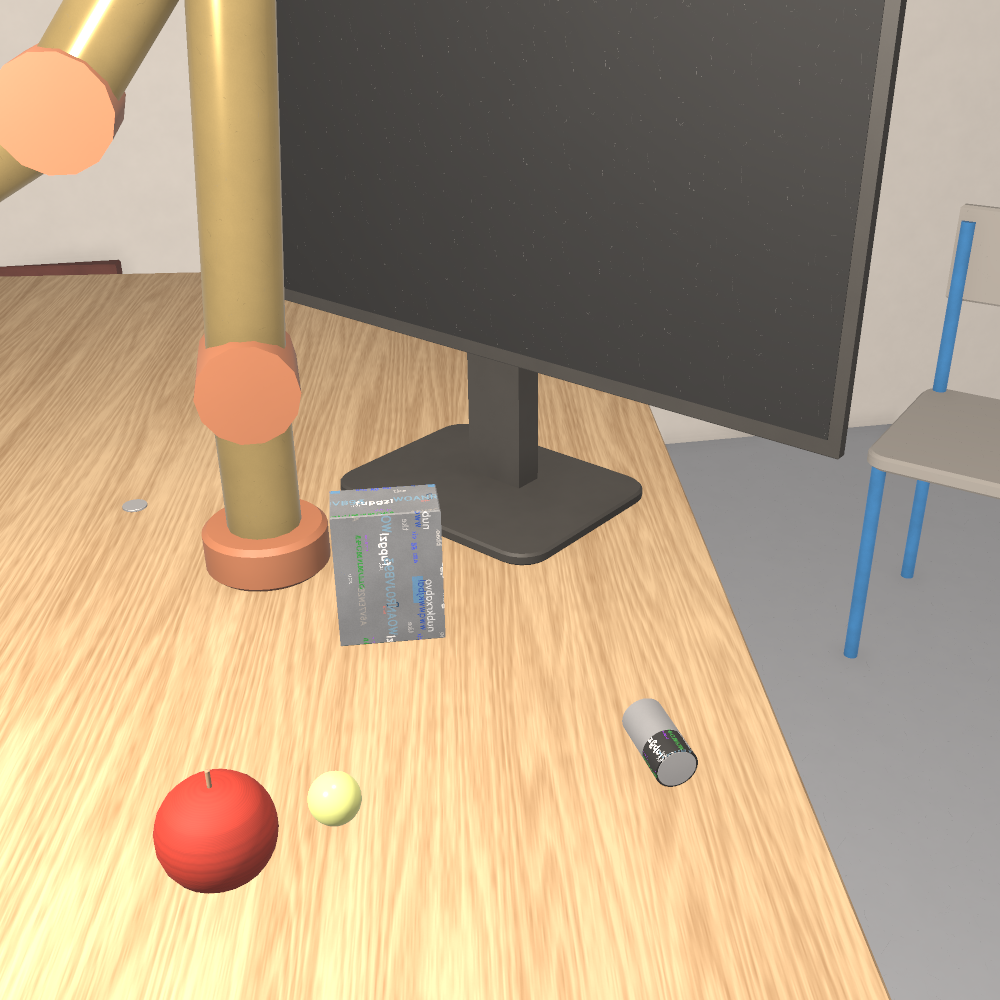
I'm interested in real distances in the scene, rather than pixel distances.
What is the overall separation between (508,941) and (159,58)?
2537 mm

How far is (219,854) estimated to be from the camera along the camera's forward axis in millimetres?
559

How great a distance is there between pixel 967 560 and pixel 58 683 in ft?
7.949

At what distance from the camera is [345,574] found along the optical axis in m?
0.758

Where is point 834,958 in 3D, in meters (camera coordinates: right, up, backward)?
(0.158, -0.217, -0.548)

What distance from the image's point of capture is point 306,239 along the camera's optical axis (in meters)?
1.018

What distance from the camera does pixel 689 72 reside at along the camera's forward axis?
2.369ft

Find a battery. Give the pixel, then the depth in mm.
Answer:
(659, 742), 653 mm

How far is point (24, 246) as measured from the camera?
2.771m

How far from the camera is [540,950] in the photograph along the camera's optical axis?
555mm

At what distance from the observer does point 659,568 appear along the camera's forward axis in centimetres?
87.1

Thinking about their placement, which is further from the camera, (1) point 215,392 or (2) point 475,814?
(1) point 215,392

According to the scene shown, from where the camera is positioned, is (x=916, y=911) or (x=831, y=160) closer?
(x=831, y=160)

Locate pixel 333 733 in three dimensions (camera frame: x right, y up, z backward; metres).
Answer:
(-0.101, -0.142, -0.702)

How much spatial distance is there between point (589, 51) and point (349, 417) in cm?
47.6

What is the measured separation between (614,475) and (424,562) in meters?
0.279

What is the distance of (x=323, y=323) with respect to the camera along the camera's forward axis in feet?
4.561

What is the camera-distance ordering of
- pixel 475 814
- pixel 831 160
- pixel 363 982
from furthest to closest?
pixel 831 160 > pixel 475 814 > pixel 363 982

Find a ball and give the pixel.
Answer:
[334,798]
